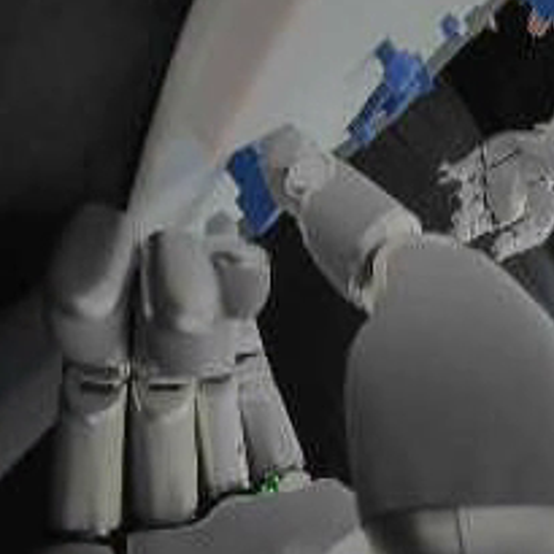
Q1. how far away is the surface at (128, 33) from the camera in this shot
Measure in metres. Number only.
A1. 0.064

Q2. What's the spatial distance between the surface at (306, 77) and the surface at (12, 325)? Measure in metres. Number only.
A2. 0.114

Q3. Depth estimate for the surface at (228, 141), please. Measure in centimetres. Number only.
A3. 8.9

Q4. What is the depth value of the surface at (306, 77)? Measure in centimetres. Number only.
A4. 9.7

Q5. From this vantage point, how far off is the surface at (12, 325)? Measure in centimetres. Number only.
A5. 10.6

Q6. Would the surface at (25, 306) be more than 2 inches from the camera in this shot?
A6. yes

